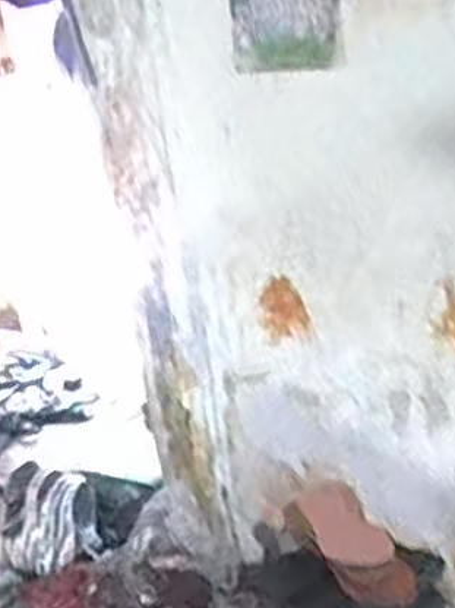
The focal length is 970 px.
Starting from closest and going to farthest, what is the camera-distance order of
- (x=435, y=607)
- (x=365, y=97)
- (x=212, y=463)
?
1. (x=435, y=607)
2. (x=365, y=97)
3. (x=212, y=463)

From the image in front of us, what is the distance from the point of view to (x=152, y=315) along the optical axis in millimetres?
2259

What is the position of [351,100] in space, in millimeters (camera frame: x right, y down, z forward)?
(218, -349, 1761)

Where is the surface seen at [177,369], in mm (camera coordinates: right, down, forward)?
(-117, 157, 2265)

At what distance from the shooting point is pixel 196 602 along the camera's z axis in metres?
2.143

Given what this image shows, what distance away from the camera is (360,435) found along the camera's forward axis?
191.4 cm

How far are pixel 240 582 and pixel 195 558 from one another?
12.2 centimetres

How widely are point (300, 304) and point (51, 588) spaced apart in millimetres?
1067

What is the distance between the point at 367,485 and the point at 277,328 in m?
0.372

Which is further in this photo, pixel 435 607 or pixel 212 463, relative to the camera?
pixel 212 463

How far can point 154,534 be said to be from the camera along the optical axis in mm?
2229

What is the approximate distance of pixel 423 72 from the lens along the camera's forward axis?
1.636 meters

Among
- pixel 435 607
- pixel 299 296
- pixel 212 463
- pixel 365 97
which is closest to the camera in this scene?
pixel 435 607

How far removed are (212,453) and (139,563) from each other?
312 mm

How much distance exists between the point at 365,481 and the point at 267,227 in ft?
1.790

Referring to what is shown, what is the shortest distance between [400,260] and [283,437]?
516 mm

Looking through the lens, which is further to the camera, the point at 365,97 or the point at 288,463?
the point at 288,463

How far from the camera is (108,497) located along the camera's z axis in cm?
253.4

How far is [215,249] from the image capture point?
6.802 feet

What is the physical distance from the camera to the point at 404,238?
68.81 inches

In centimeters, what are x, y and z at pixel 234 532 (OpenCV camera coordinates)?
(1.8, 55.6, 230.3)

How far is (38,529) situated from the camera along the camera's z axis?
8.481 feet

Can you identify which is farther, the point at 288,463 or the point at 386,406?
the point at 288,463
